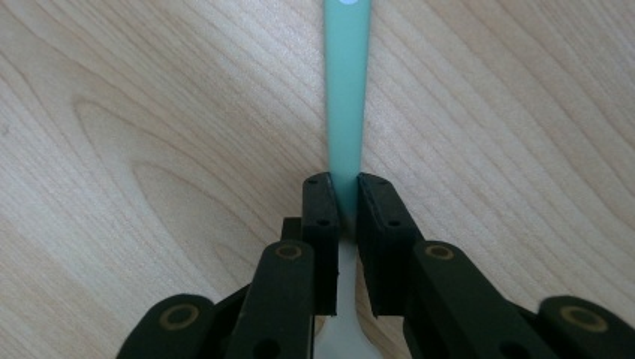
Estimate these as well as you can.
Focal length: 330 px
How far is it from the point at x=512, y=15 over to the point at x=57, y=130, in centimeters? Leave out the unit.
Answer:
16.1
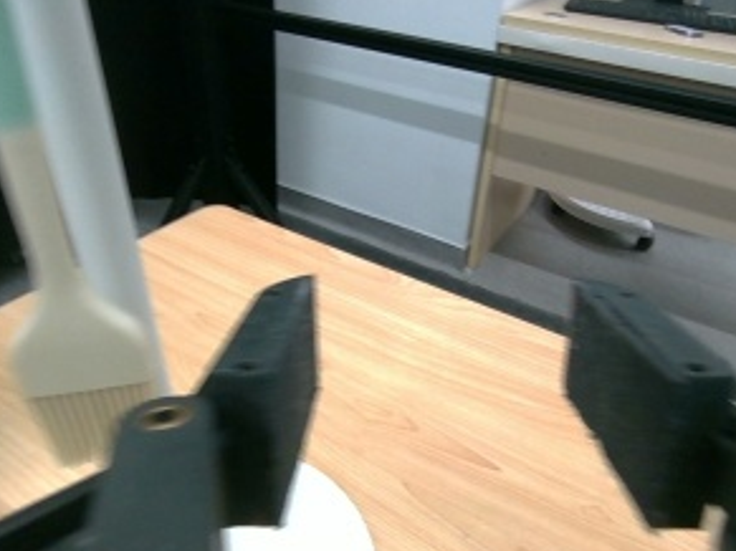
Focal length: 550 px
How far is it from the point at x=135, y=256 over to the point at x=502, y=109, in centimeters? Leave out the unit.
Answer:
139.3
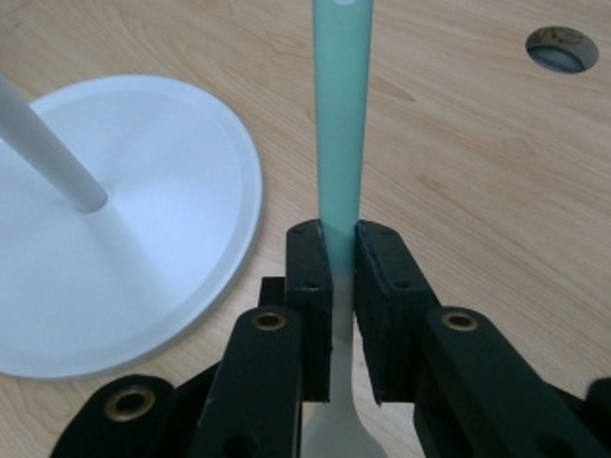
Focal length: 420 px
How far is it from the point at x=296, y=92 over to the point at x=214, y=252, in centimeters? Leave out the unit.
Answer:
13.6
